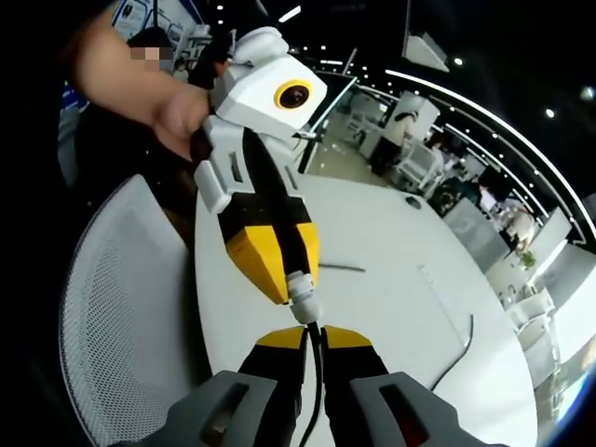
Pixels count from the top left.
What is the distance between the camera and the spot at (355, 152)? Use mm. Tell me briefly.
The spot at (355, 152) has a depth from the camera of 3887 mm.
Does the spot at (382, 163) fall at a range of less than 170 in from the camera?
Yes.
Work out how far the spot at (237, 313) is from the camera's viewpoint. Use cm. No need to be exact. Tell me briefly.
The spot at (237, 313) is at a depth of 27 cm.
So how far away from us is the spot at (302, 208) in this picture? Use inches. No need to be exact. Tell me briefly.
From the viewpoint of this photo, the spot at (302, 208) is 6 in away.
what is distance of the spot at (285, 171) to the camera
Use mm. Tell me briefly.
From the viewpoint of this photo, the spot at (285, 171) is 154 mm away.
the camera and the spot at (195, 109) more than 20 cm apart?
No.
